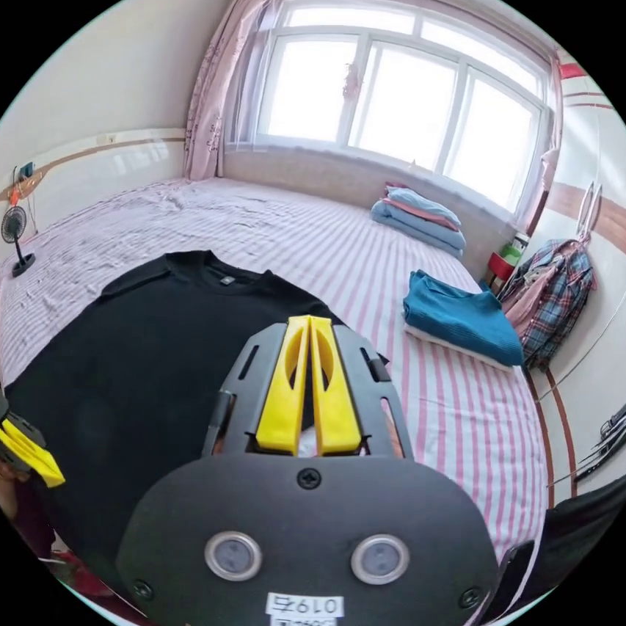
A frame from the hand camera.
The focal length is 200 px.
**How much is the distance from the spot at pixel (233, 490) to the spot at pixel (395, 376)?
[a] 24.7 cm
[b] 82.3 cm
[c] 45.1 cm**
[c] 45.1 cm

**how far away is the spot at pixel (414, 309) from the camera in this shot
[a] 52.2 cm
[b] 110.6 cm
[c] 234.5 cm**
[a] 52.2 cm

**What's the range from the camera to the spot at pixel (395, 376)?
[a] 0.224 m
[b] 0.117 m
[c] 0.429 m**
[c] 0.429 m

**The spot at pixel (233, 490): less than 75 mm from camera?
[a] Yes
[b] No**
[a] Yes

